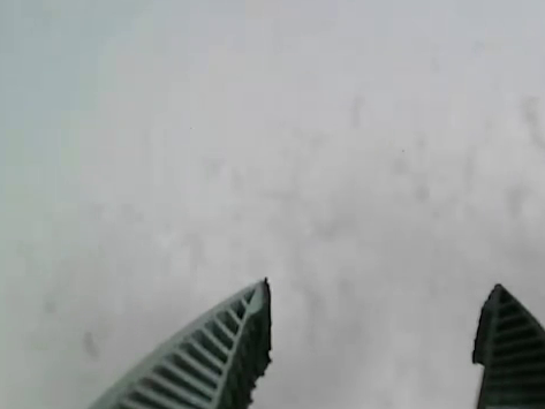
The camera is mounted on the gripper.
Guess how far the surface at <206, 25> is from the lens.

Approximately 29 centimetres.

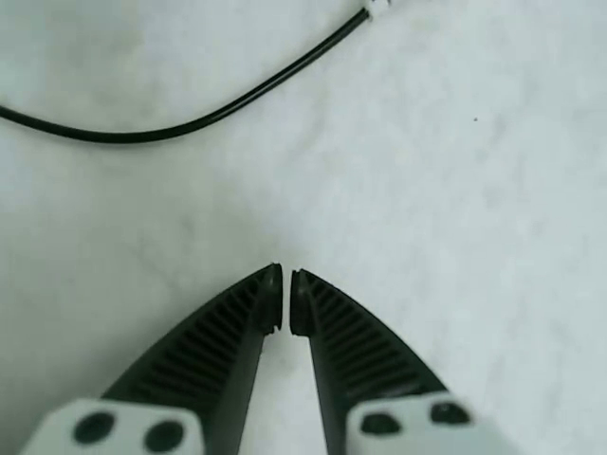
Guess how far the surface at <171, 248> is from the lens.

Approximately 15 centimetres.

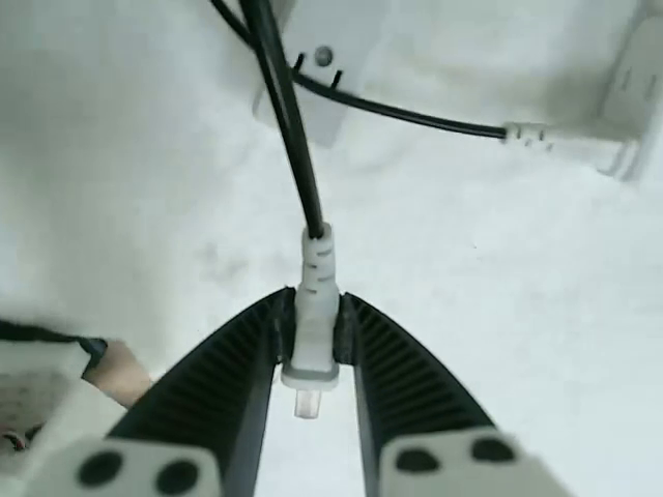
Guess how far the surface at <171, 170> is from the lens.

Approximately 17 centimetres.

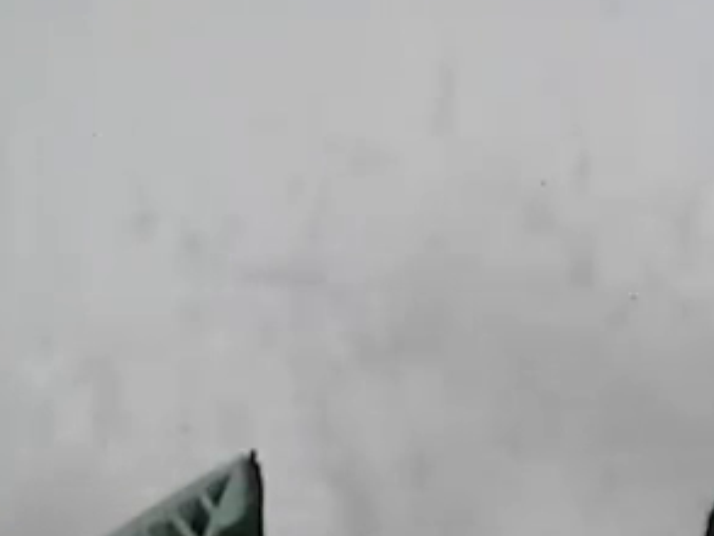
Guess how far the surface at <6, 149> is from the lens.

Approximately 25 centimetres.

